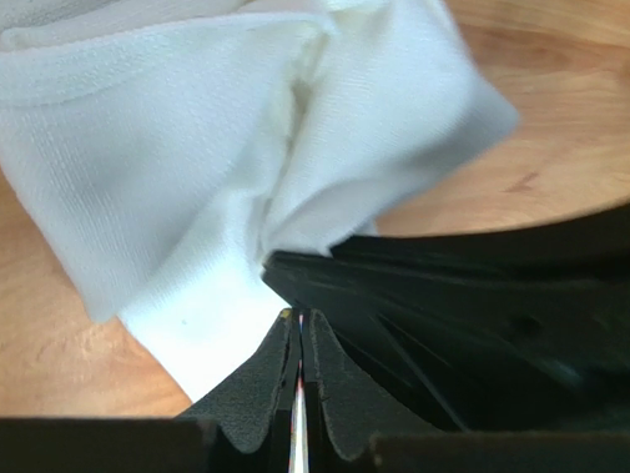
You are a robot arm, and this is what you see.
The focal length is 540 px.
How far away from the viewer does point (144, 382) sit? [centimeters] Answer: 18.7 centimeters.
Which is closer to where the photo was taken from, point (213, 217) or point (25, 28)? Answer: Point (25, 28).
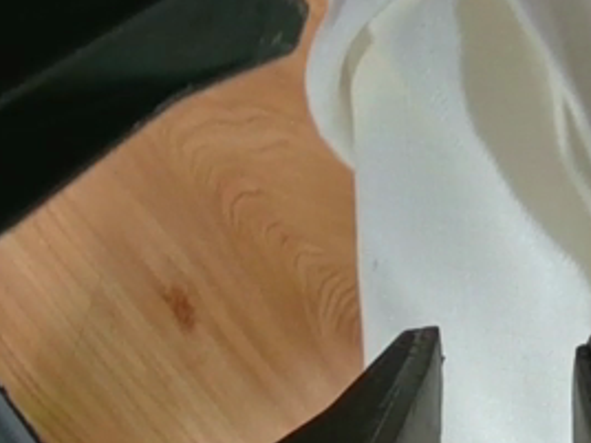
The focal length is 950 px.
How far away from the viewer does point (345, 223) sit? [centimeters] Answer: 26.4 centimeters.
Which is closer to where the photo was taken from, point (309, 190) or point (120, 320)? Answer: Point (309, 190).
